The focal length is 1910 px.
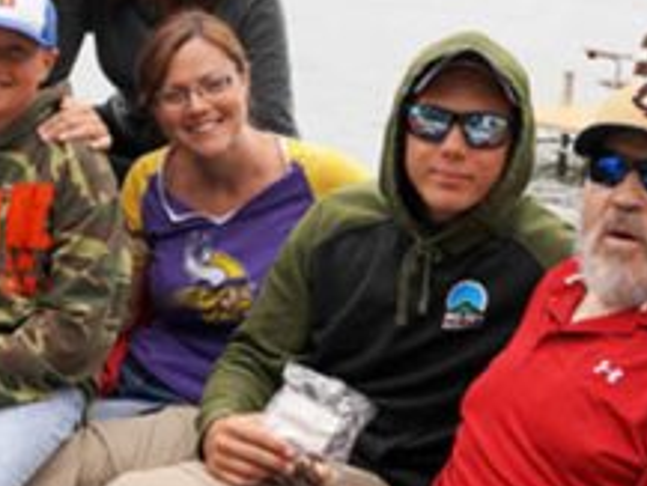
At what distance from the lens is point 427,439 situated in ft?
11.0

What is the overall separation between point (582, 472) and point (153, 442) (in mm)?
948

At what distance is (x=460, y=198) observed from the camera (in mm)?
3297

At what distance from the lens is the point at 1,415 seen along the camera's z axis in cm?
334

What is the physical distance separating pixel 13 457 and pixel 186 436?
39 centimetres

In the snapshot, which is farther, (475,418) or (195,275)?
(195,275)

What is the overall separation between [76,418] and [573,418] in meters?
1.00

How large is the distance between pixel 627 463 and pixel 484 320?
57 centimetres

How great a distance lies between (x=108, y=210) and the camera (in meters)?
3.46

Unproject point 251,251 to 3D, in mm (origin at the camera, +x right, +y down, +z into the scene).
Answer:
(-139, 17, 3733)

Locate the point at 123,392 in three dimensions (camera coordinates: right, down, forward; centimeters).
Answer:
(-40, 30, 379)

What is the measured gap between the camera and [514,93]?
327 cm

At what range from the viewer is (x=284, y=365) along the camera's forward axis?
3.48 meters

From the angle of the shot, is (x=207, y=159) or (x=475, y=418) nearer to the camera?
(x=475, y=418)

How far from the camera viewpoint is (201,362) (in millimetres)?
3745

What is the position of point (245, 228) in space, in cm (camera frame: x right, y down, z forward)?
(-15, -3, 375)

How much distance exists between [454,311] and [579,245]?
40 cm

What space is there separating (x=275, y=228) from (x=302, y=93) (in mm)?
29119

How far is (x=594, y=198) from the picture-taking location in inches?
116

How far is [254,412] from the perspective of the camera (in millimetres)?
3434
